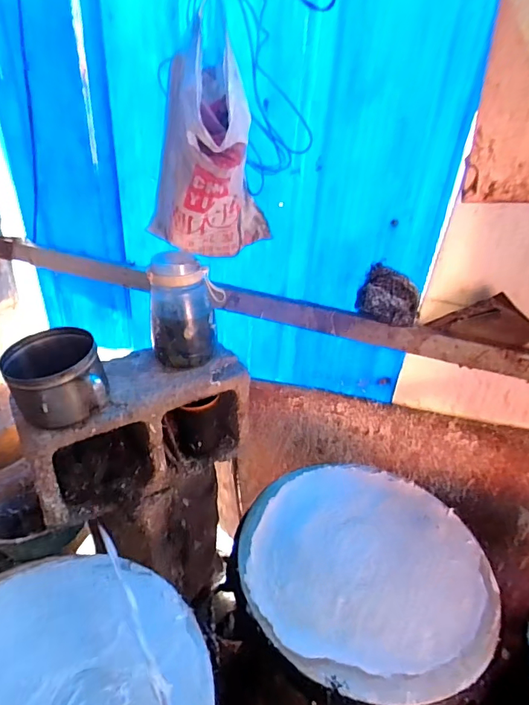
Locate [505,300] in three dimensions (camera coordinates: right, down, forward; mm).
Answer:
(387, -84, 727)

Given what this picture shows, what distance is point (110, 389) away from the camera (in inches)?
29.28

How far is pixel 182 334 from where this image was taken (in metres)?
0.771

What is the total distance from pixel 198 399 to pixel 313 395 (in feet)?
1.020

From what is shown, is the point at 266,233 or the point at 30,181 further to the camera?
the point at 30,181

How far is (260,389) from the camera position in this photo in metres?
1.036

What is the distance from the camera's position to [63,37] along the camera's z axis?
810mm

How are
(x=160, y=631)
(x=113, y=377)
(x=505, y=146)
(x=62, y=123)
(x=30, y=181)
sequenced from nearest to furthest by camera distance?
(x=160, y=631), (x=505, y=146), (x=113, y=377), (x=62, y=123), (x=30, y=181)

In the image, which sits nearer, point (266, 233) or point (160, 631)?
point (160, 631)

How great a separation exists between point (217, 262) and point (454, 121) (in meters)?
0.473

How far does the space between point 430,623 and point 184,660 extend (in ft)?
1.062

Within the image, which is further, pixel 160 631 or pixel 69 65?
pixel 69 65

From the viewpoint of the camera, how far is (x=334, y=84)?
69.1cm

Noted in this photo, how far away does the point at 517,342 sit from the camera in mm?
774

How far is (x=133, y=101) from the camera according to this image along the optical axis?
805mm

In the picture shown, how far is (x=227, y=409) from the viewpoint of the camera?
903 mm

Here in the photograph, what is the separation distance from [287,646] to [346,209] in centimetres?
66.2

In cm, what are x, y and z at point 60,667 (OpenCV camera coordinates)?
(-22.8, 35.3, 50.6)

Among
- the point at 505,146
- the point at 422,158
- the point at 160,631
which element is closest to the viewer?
the point at 160,631

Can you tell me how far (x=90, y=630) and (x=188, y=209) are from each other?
595mm

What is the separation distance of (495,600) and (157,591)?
476 mm

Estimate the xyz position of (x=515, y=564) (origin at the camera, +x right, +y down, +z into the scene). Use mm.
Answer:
(576, 486, 1037)

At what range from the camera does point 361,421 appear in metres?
0.980
